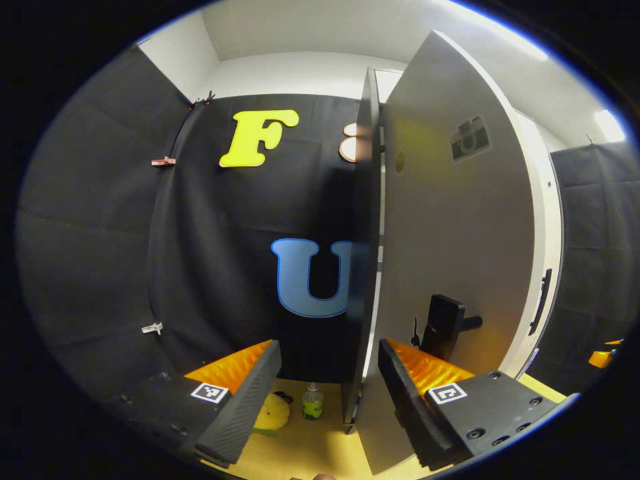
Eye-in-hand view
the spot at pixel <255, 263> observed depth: 727 mm
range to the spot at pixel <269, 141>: 765 mm
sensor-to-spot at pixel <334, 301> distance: 732 mm
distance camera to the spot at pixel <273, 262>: 732 mm
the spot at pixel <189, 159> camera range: 719 mm
